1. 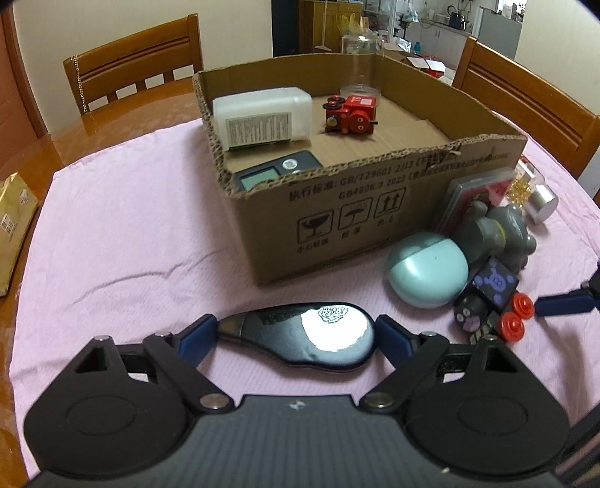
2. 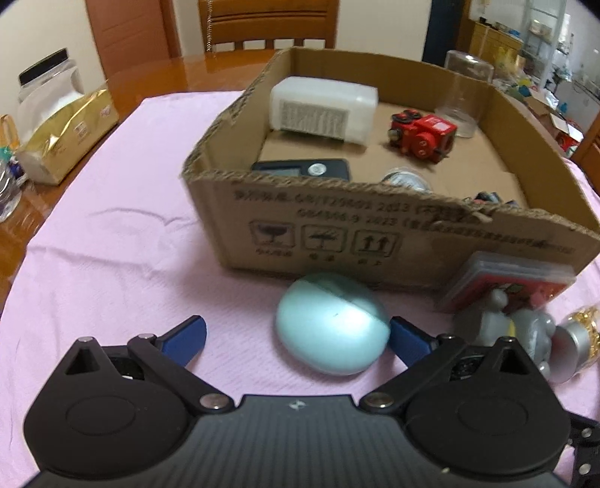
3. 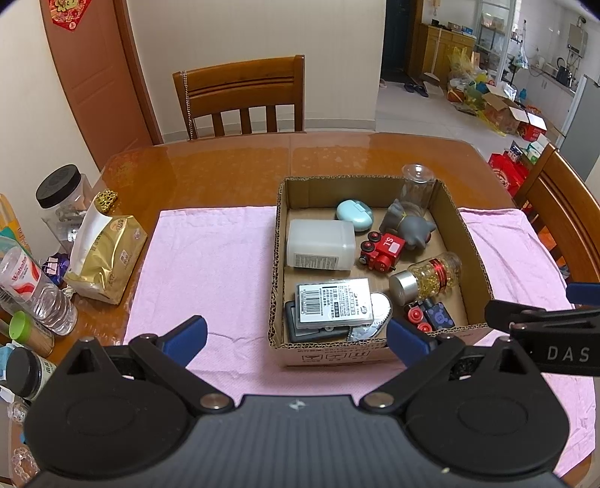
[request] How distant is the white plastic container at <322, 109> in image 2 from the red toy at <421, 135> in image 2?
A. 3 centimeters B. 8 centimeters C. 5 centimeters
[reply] B. 8 centimeters
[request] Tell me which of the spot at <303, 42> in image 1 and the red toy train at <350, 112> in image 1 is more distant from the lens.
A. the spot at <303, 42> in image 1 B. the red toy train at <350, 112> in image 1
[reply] A. the spot at <303, 42> in image 1
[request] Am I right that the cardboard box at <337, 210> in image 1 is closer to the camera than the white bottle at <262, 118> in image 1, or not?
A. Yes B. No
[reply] A. Yes
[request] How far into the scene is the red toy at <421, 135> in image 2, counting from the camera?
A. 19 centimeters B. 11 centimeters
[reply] A. 19 centimeters
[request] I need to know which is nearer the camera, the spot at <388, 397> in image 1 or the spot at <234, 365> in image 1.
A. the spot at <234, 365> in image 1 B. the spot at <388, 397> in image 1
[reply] B. the spot at <388, 397> in image 1
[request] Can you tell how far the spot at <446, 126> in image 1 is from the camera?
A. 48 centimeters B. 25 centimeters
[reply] B. 25 centimeters
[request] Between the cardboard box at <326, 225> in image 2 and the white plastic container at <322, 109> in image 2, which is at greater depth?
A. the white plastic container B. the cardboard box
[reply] A. the white plastic container
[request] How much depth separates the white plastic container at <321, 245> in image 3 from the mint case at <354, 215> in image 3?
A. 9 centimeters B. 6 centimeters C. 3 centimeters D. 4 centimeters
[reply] B. 6 centimeters
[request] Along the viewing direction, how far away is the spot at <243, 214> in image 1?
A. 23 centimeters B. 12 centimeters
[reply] B. 12 centimeters
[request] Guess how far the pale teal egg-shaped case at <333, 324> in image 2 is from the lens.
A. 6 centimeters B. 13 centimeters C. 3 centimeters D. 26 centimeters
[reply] B. 13 centimeters
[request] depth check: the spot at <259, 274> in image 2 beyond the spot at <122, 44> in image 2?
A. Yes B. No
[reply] B. No
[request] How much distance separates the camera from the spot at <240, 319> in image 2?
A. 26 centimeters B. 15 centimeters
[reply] B. 15 centimeters
